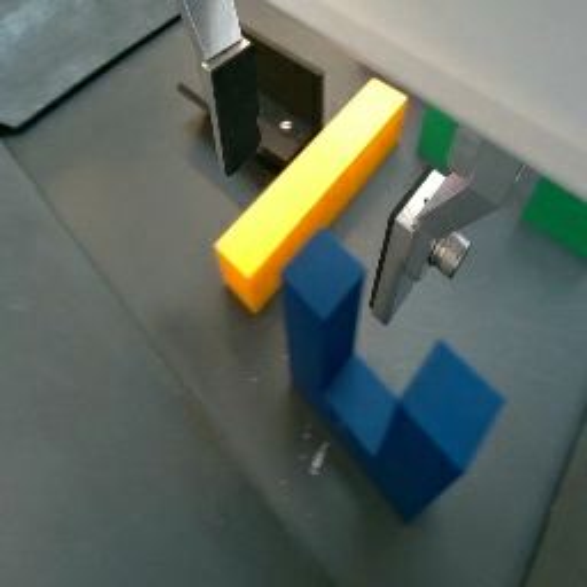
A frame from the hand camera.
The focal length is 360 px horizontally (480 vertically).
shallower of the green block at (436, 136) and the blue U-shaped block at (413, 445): The blue U-shaped block.
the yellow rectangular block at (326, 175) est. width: 0.055m.
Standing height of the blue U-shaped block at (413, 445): 0.101m.
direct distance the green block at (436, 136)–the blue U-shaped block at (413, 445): 0.246m.
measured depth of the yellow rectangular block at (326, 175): 0.288m.
